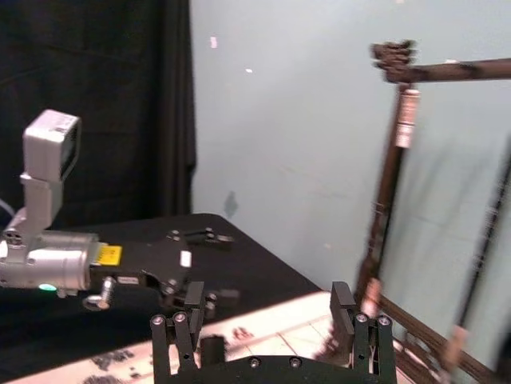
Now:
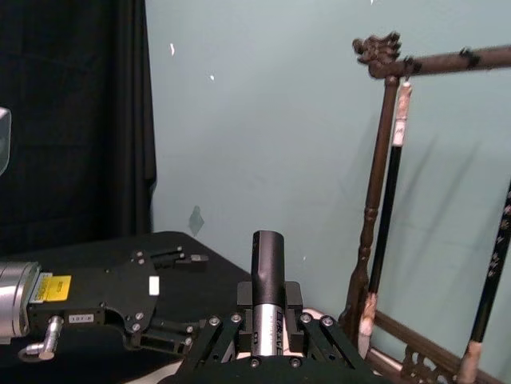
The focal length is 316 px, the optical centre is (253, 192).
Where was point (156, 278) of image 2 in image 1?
[188, 252]
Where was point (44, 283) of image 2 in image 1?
[101, 251]
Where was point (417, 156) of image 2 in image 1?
[435, 154]
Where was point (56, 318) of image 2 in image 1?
[109, 277]
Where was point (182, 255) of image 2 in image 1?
[211, 235]
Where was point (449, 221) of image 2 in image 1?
[461, 218]
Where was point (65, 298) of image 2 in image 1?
[116, 263]
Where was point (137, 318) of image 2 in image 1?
[171, 283]
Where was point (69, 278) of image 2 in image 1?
[119, 248]
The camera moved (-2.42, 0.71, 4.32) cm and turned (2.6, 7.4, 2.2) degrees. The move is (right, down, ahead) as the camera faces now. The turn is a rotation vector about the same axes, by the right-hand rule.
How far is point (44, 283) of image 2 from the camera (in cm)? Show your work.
Match in image 1: (101, 251)
Lens distortion: small
Corrected for the turn = (101, 251) rotated by (-2.6, -7.4, -2.2) degrees = (48, 278)
Parallax in y = 278 - 283 = -5 px, too small to triangulate
Depth by eye ≈ 26.3 cm
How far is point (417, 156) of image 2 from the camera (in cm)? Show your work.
Match in image 1: (435, 154)
Lens distortion: small
Corrected for the turn = (435, 154) rotated by (-2.6, -7.4, -2.2) degrees = (382, 165)
Parallax in x = 382 - 417 = -35 px
Pixels from centre = 382 - 253 = 129 px
Depth = (focal length × move right - pixels from centre × move ahead) / parallax = (316 × (-2.42) - 129 × 4.32) / (-35) = (-764.72 - 557.28) / (-35) = -1322 / (-35) = 37.8 cm
